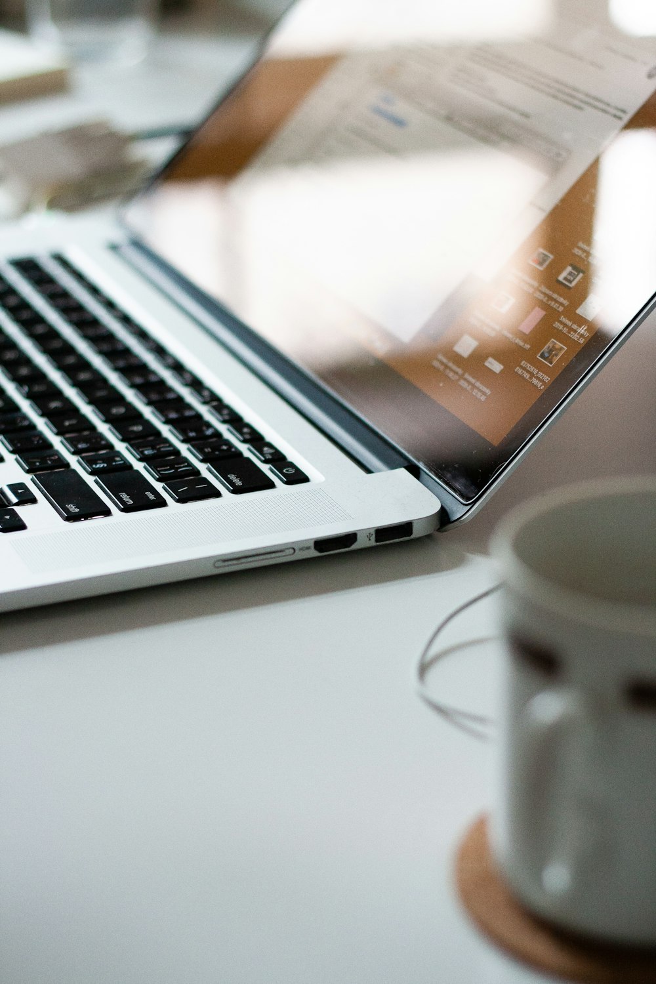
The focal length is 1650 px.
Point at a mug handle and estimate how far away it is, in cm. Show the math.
Location: (538, 788)
Edge pixels: (548, 895), (550, 690)
Apparent span = sqrt((550 - 548)^2 + (895 - 690)^2) = 205 px
Real span ≈ 6.5 cm
Distance = focal length * real span / apparent span = 1650 * 6.5 / 205 = 52.3 cm
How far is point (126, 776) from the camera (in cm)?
62.5
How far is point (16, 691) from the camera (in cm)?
66.3
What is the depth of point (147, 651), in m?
0.686
